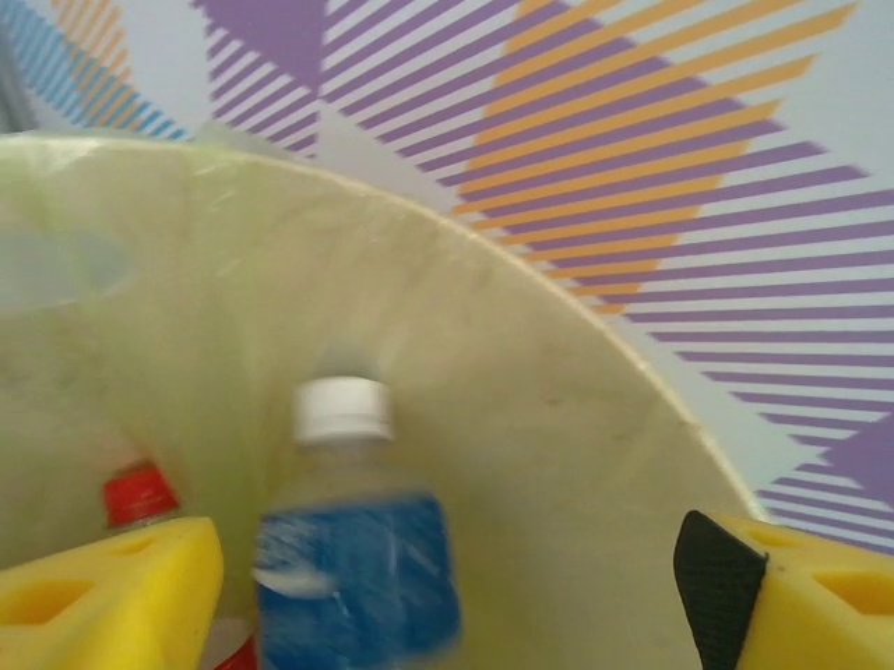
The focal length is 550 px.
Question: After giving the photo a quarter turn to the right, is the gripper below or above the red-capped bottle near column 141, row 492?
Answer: below

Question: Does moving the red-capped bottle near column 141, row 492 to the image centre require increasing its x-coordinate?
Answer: yes

